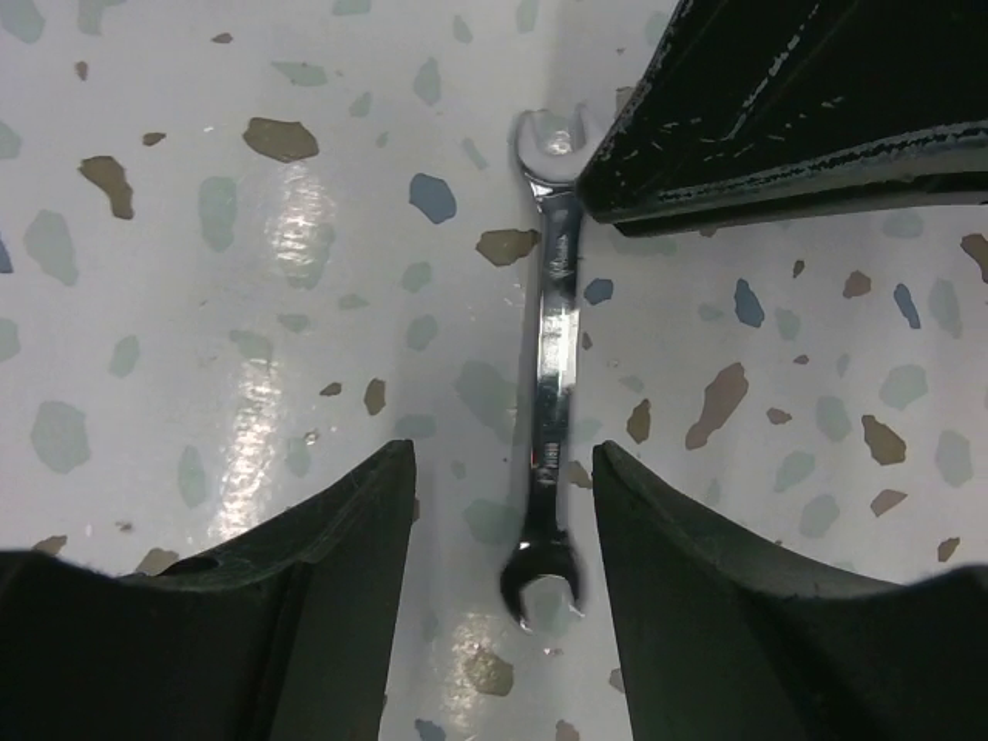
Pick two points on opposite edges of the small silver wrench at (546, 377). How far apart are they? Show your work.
True size: about 13.3 cm
Edge pixels: (537, 578), (559, 134)
Apparent size = sqrt((559 - 537)^2 + (578 - 134)^2) = 445 px
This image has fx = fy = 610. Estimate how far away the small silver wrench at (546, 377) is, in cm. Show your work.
Distance from the camera = focal length * true size / apparent size = 610 * 13.3 / 445 = 18.2 cm
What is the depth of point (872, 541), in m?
0.20
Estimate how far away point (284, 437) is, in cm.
17.1
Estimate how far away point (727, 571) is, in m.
0.07
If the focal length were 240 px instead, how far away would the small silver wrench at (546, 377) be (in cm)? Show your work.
Distance from the camera = focal length * true size / apparent size = 240 * 13.3 / 445 = 7.2 cm
